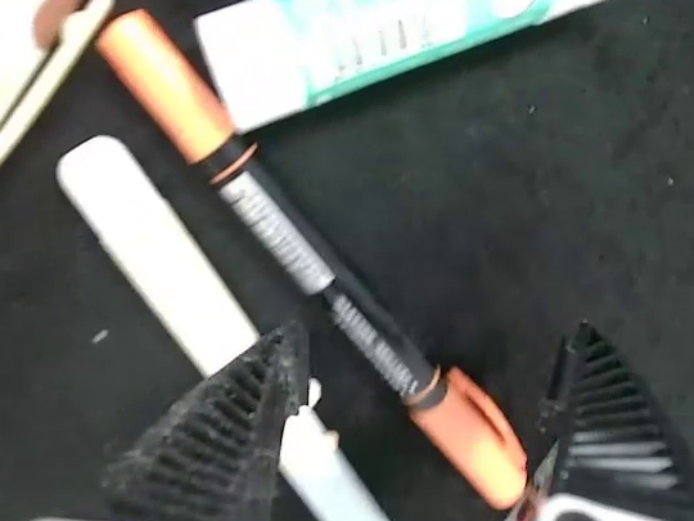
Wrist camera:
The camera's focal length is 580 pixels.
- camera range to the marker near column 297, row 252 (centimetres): 12
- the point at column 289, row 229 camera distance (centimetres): 12
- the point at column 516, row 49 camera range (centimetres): 13
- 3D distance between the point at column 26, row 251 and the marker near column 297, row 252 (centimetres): 5
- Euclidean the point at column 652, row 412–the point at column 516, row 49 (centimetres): 8
